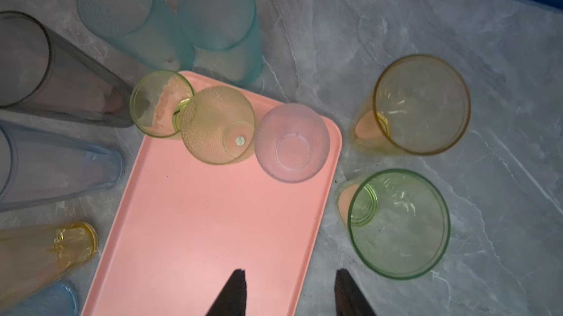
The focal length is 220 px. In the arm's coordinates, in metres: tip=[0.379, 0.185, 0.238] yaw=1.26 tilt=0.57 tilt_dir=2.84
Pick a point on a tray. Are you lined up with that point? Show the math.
Tray: pixel (205, 220)
Spot straight below the gripper: (296, 212)
Gap right in the image ~ -0.129 m
Gap up in the image ~ -0.012 m
Image right, in the arm's axes = (cos(yaw), sin(yaw)) = (cos(1.26), sin(1.26)) = (0.306, 0.952)
Image up, in the arm's axes = (-sin(yaw), cos(yaw)) = (-0.952, 0.306)
Move = gap right * image right + gap up * image up = -0.129 * (0.306, 0.952) + (-0.012) * (-0.952, 0.306) = (-0.028, -0.126) m
Target = tip + move = (0.379, 0.185) + (-0.028, -0.126) = (0.351, 0.059) m
Distance to move = sqrt((-0.028)**2 + (-0.126)**2) = 0.129 m
Lined up (within 0.02 m)? 0.129 >= 0.02, so no
